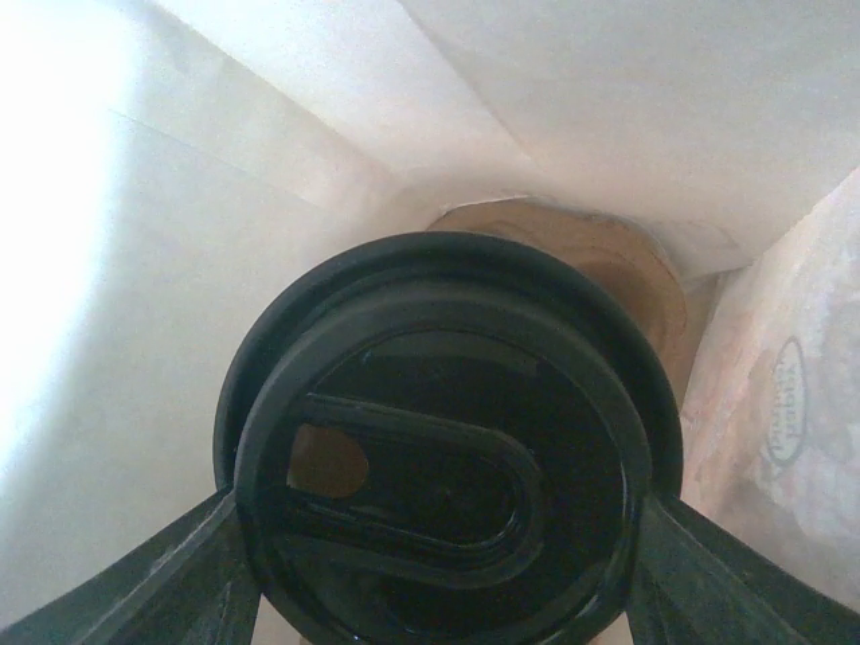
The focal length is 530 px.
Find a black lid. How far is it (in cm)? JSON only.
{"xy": [505, 403], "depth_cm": 8.2}
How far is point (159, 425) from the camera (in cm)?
16.3
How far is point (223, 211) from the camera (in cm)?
16.6
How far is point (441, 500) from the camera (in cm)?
8.7
